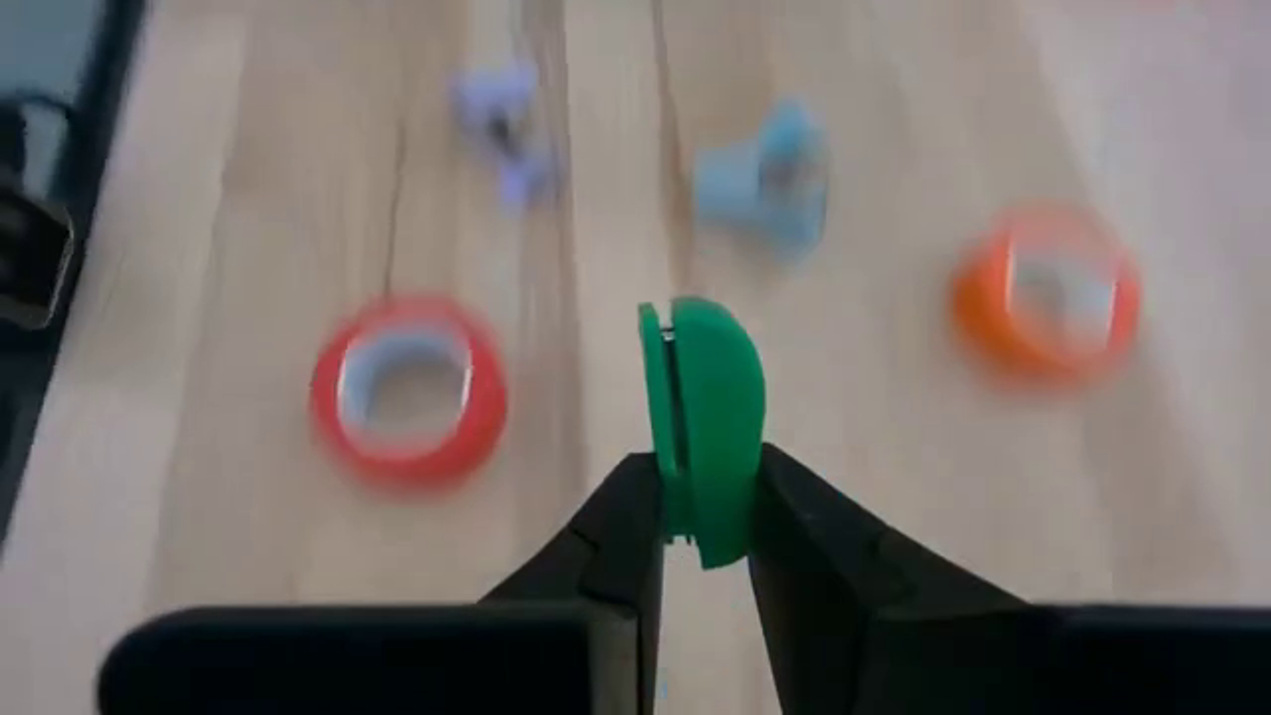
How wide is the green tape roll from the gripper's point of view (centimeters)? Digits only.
1.6

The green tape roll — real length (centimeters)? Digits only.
3.9

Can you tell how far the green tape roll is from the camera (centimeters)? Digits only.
9.0

